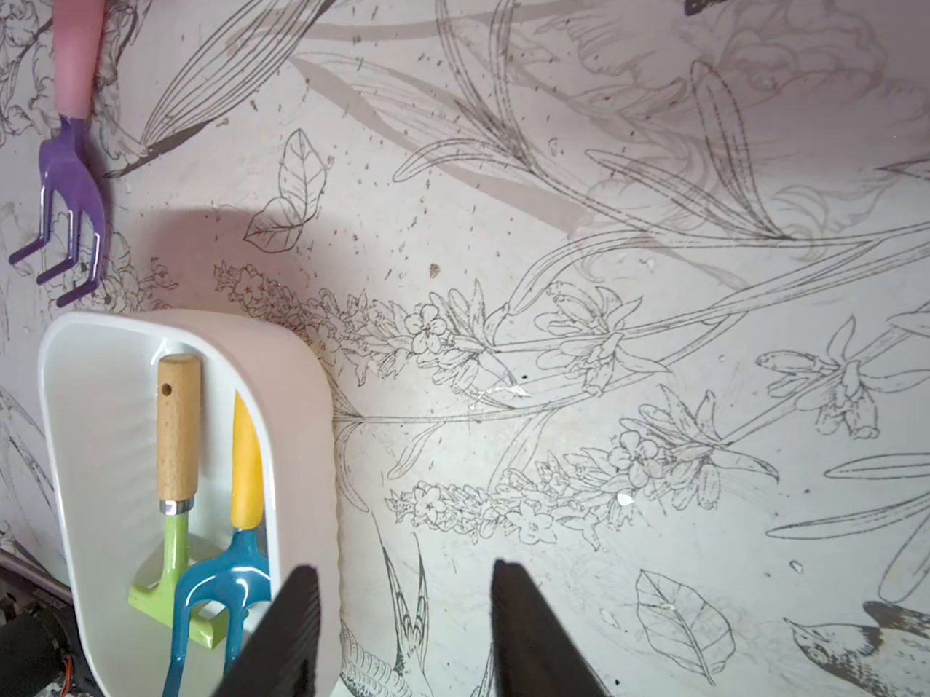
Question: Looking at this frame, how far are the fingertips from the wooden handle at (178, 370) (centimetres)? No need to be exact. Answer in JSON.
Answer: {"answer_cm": 23}

